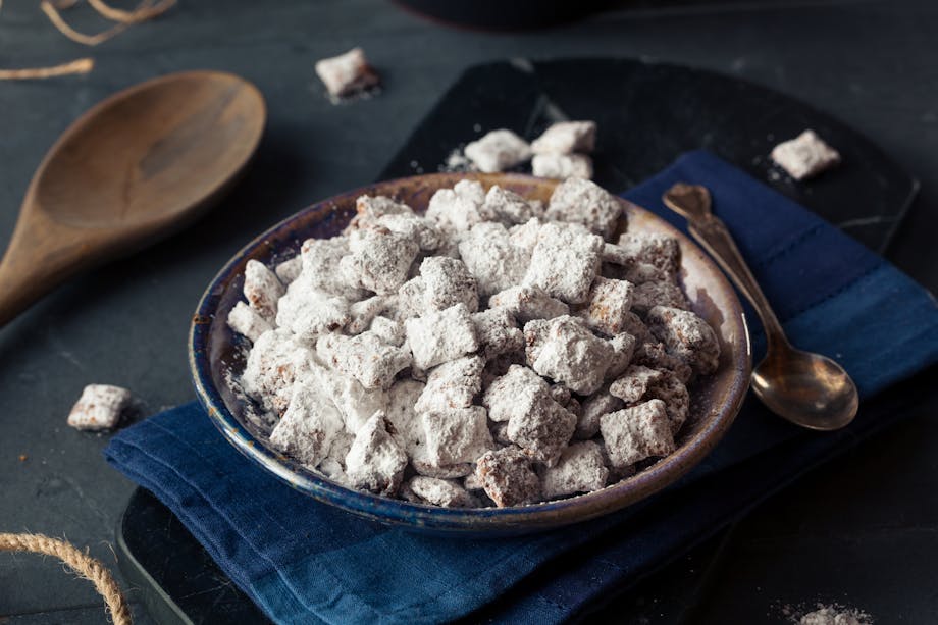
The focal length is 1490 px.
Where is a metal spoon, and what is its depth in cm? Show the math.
Pixel: (782, 362)
Edge pixels: (678, 183), (833, 429)
Apparent size = sqrt((833 - 678)**2 + (429 - 183)**2) = 291 px
True size ~ 10.3 cm
Depth = focal length * true size / apparent size = 1490 * 10.3 / 291 = 52.7 cm
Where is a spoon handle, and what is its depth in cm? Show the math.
Pixel: (728, 261)
Edge pixels: (669, 192), (789, 345)
Apparent size = sqrt((789 - 669)**2 + (345 - 192)**2) = 194 px
True size ~ 7.5 cm
Depth = focal length * true size / apparent size = 1490 * 7.5 / 194 = 57.6 cm
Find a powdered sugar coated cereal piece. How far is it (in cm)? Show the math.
Pixel: (363, 358)
Edge pixels: (316, 345), (408, 366)
Apparent size = sqrt((408 - 316)**2 + (366 - 345)**2) = 94 px
True size ~ 2.9 cm
Depth = focal length * true size / apparent size = 1490 * 2.9 / 94 = 46.0 cm
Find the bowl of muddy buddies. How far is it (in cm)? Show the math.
Pixel: (471, 353)
Edge pixels: (190, 353), (748, 357)
Apparent size = sqrt((748 - 190)**2 + (357 - 353)**2) = 558 px
True size ~ 17.6 cm
Depth = focal length * true size / apparent size = 1490 * 17.6 / 558 = 47.0 cm
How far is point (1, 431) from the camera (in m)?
0.56
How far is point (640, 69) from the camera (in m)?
0.72
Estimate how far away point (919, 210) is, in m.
0.63
